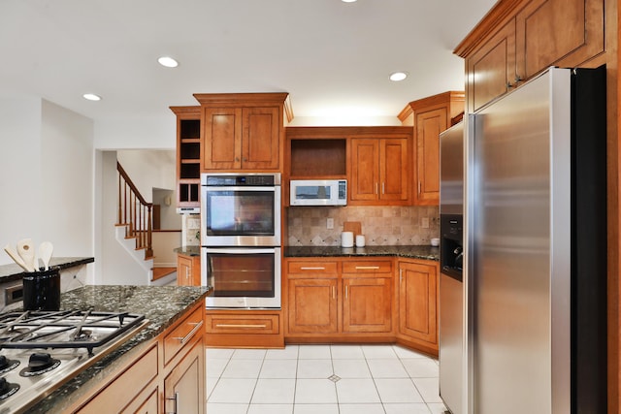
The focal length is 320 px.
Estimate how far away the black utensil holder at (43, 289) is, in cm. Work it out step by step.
Endpoints: (49, 267), (49, 311)
True size: about 16.9 cm
Size in pixels = 311 - 267 = 44 px
Depth = focal length * true size / size in pixels = 320 * 16.9 / 44 = 122.9 cm
